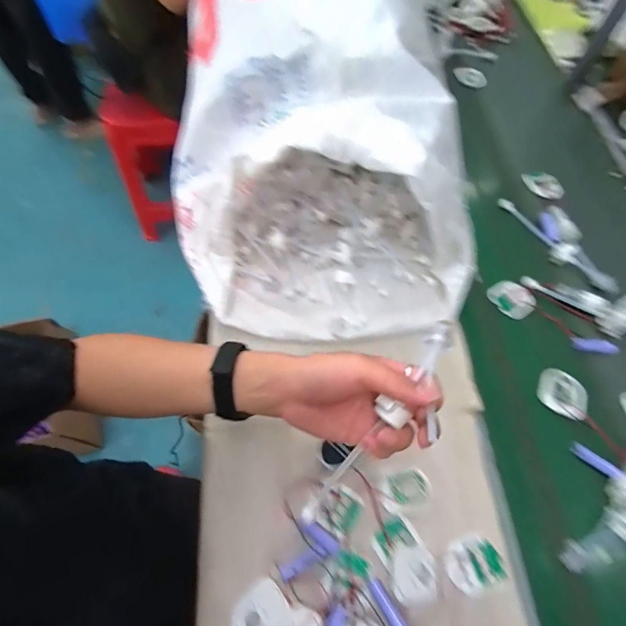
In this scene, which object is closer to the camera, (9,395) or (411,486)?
(9,395)

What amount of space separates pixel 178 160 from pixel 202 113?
7.4 centimetres

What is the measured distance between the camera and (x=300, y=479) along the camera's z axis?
43.2cm

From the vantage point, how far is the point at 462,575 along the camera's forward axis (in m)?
0.392

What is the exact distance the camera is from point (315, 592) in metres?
0.385

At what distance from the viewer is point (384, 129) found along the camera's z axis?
40.5cm

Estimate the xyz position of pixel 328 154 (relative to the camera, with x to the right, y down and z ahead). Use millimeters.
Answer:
(17, -166, 393)

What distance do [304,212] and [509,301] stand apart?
1.118 ft

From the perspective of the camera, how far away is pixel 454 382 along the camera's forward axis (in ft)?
1.607

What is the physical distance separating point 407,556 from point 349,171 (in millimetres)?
502

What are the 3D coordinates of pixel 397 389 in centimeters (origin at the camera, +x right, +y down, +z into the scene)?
(6.3, 5.7, 27.9)

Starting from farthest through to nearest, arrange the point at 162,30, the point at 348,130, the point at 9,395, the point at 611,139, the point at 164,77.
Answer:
the point at 164,77, the point at 162,30, the point at 611,139, the point at 348,130, the point at 9,395

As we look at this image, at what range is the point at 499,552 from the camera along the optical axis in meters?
0.402

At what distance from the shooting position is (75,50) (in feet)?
4.653

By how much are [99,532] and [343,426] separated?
33.7cm

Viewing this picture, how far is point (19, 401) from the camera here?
279mm

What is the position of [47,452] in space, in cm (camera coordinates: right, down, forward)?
(-34.3, 18.1, 48.5)

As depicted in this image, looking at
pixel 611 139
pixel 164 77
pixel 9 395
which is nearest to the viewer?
pixel 9 395

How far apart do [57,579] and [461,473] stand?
469 mm

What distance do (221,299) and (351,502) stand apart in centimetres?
29.4

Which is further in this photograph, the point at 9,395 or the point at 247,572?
the point at 247,572

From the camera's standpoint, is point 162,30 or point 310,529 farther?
point 162,30

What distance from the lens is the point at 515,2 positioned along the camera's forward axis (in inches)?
40.64
